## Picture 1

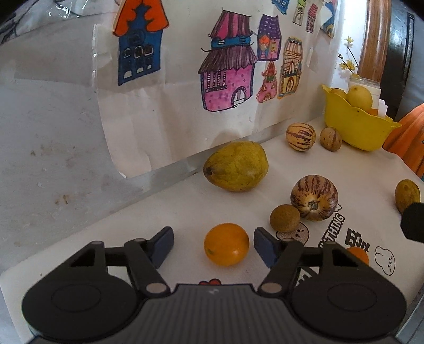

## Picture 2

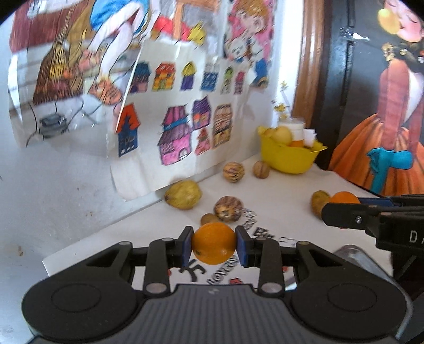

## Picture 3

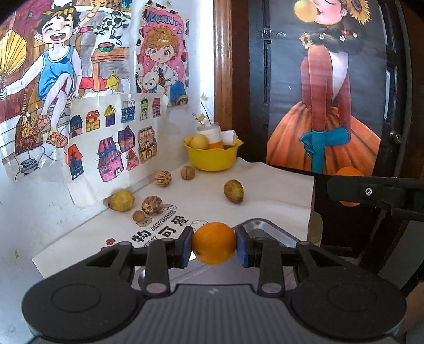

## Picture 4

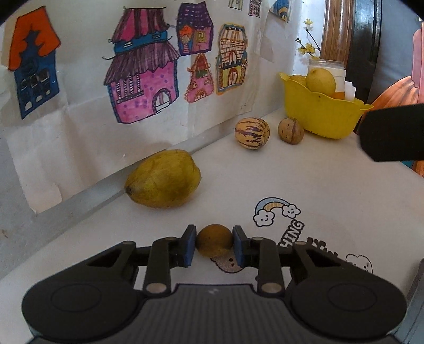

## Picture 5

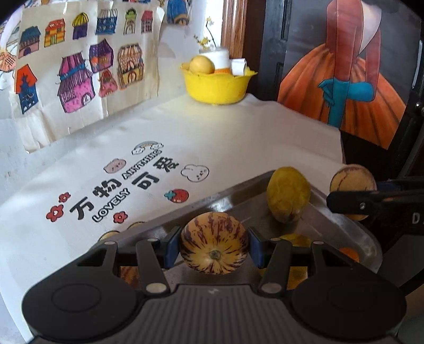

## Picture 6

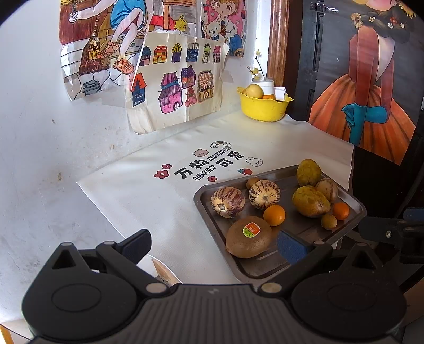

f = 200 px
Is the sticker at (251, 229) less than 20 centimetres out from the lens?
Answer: no
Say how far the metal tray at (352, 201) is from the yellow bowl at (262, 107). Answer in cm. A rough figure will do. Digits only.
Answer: 43
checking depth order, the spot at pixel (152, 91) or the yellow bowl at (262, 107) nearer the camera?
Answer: spot at pixel (152, 91)
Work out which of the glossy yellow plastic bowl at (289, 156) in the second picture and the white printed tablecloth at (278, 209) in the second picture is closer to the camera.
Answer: white printed tablecloth
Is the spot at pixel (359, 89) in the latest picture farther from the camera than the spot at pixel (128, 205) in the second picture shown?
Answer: yes
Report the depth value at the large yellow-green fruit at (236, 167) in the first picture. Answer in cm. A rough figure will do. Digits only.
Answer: 19
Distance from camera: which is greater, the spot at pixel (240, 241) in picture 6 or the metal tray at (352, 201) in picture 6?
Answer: metal tray at (352, 201) in picture 6
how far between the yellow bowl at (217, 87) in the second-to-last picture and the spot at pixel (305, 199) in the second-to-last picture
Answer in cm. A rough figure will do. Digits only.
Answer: 36
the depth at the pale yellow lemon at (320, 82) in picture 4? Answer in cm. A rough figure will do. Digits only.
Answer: 26
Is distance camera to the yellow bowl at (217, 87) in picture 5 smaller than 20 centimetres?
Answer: no
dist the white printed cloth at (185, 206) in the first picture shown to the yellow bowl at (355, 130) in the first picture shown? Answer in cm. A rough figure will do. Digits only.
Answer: 37
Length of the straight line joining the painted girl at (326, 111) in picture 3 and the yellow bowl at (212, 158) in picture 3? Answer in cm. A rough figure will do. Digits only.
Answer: 60
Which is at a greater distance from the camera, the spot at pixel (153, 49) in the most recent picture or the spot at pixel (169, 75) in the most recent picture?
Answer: spot at pixel (169, 75) in the most recent picture
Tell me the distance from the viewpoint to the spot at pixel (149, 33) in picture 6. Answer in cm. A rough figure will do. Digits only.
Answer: 33
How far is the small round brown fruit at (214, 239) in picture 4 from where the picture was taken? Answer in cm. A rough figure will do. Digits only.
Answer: 14
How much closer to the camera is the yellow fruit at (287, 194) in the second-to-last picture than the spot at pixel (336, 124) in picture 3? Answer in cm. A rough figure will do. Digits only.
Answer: 57
